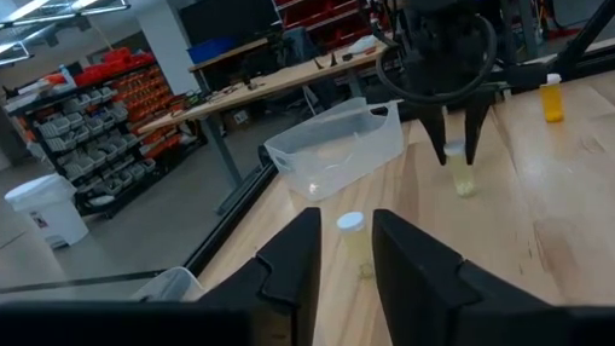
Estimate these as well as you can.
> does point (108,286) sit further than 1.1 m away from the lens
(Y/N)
Y.
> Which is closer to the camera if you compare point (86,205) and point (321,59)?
Point (321,59).
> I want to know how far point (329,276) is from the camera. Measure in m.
0.40 m.
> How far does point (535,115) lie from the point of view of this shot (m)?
0.55 m.
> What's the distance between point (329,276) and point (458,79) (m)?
0.23 m.
